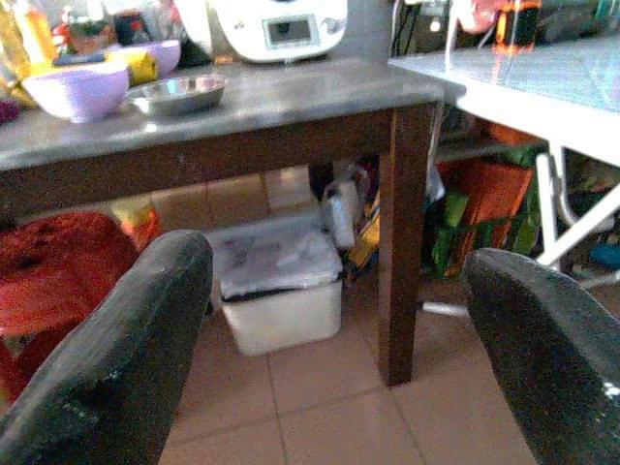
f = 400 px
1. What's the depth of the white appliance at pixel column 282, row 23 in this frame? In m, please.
0.852 meters.
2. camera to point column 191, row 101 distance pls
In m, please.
0.542 meters.
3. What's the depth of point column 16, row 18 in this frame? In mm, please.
833 millimeters.
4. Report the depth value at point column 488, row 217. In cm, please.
107.3 centimeters.
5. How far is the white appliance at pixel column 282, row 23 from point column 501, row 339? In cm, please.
91.1 centimeters.
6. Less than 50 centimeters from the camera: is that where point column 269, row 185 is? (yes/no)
No.
